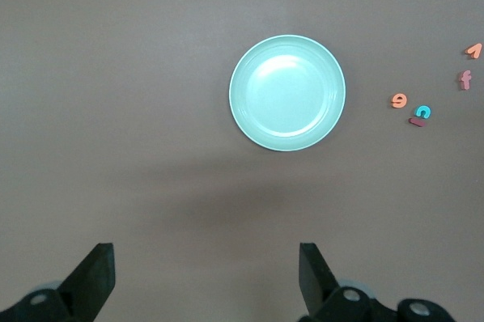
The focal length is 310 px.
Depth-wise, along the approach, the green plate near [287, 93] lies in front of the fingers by 39.9 centimeters.
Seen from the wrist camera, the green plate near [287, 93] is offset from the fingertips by 11.6 centimeters to the right.
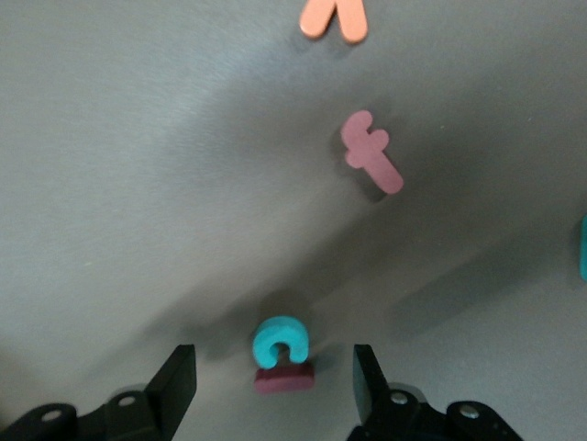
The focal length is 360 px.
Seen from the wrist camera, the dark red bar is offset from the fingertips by 0.4 centimeters to the right.
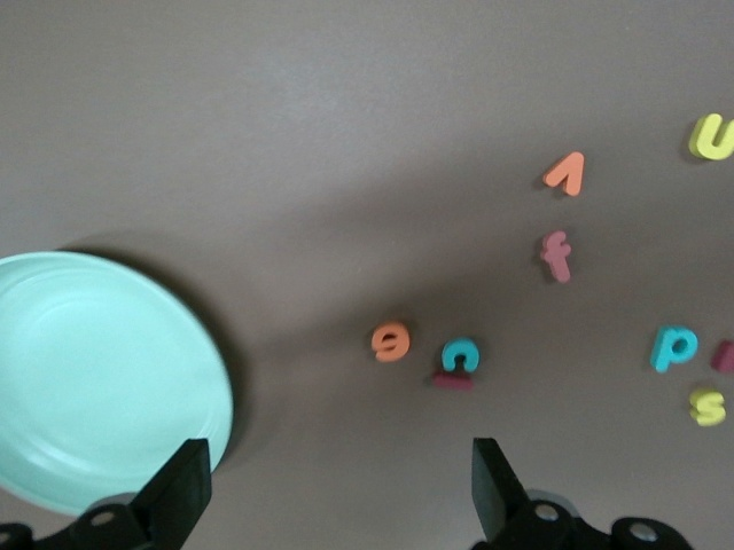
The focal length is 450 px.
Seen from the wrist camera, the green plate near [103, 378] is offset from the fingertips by 17.7 centimeters to the left.
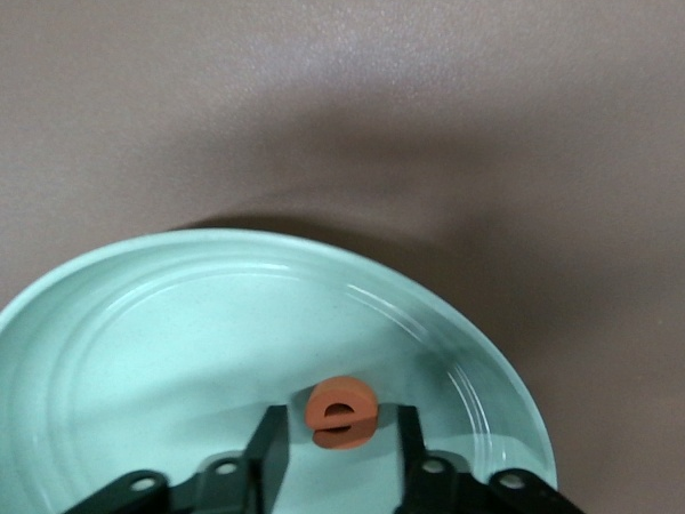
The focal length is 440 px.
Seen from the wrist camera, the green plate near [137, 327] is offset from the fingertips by 6.8 centimeters to the left.
